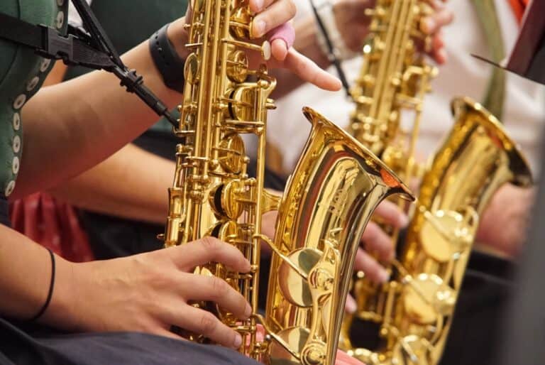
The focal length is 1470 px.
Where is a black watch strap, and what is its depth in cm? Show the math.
Pixel: (167, 60)
Edge pixels: (156, 31), (180, 91)
Span in pixels = sqrt((180 - 156)^2 + (91 - 31)^2) = 65 px
Physical span: about 5.9 cm
Distance = focal length * physical span / span in pixels = 1470 * 5.9 / 65 = 133.4 cm
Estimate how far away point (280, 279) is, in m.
1.24
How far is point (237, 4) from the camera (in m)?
1.28
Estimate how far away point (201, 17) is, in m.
1.28
